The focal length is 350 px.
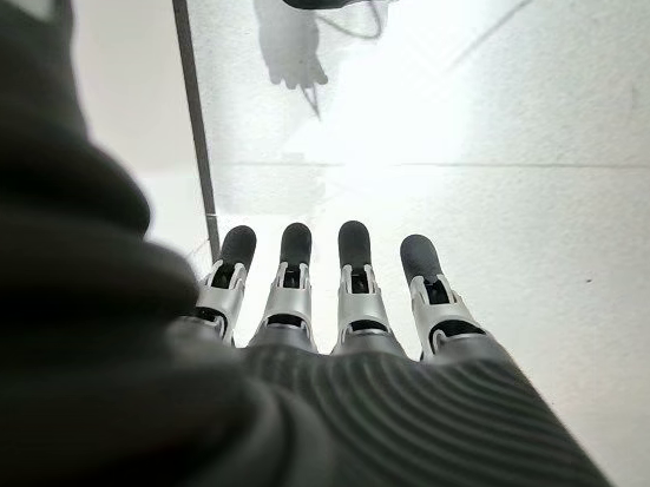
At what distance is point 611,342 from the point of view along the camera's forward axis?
0.606 metres

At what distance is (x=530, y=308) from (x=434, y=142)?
0.320 meters

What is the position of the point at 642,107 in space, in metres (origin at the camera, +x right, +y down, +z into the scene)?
(0.398, -0.171, 0.467)

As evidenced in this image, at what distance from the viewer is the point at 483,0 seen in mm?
444

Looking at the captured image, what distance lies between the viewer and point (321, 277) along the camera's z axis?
2.139 ft

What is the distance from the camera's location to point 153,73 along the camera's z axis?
385 millimetres

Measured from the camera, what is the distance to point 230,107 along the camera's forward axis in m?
0.530

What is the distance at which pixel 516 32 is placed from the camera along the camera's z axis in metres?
0.453

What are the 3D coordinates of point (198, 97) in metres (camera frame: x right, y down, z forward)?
(-0.195, -0.226, 0.526)

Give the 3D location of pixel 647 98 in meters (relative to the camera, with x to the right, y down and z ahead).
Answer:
(0.400, -0.181, 0.461)

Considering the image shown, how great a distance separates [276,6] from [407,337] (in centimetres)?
58.6

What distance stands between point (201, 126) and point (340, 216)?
268 mm

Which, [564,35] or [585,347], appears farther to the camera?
[585,347]

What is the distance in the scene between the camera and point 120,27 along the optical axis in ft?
1.083

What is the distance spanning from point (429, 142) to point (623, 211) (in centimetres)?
28.2

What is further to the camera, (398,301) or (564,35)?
(398,301)

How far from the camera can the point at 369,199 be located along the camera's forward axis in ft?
1.885

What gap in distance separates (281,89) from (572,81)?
14.99 inches

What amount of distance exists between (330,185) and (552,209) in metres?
0.323

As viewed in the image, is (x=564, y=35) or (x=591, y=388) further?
(x=591, y=388)

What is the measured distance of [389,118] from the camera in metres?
0.516
